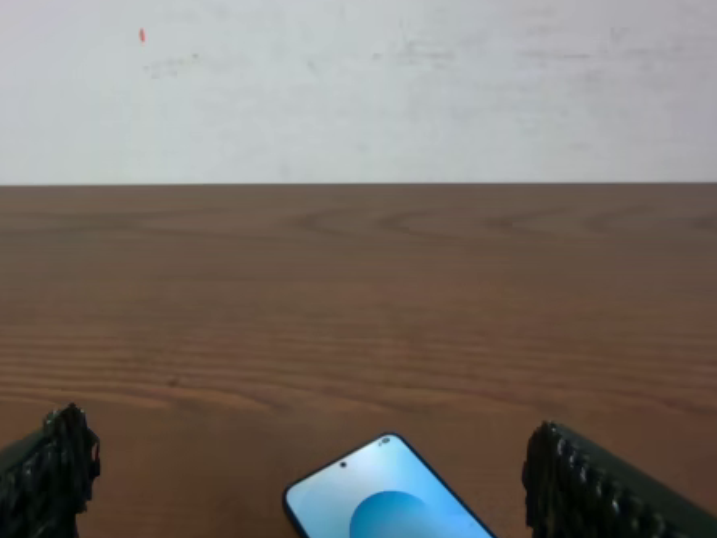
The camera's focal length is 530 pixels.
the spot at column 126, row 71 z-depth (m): 0.537
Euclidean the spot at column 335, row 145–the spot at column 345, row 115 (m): 0.036
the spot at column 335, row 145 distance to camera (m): 0.591
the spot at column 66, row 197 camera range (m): 0.569
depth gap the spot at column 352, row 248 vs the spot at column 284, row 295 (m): 0.067
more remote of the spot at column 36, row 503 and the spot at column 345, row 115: spot at column 345, row 115
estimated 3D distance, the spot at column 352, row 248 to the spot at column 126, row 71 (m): 0.313
